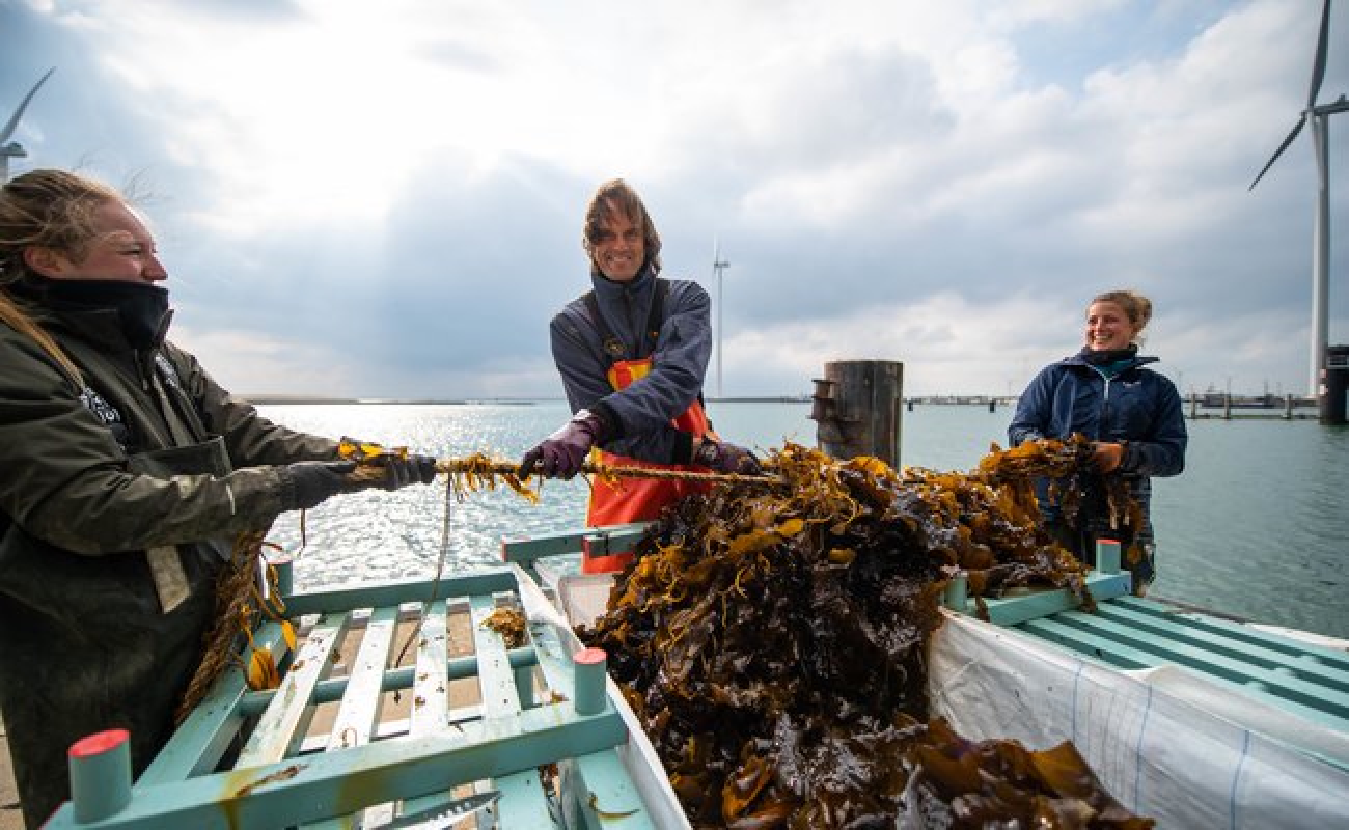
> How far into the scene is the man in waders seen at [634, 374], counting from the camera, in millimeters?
1825 mm
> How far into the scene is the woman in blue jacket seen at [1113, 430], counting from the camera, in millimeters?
2159 mm
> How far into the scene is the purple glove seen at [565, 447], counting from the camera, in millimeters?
1493 mm
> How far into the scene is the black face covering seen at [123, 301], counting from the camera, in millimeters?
1128 mm
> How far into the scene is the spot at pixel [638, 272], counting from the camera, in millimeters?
1847 mm
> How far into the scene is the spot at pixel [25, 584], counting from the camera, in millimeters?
960 mm
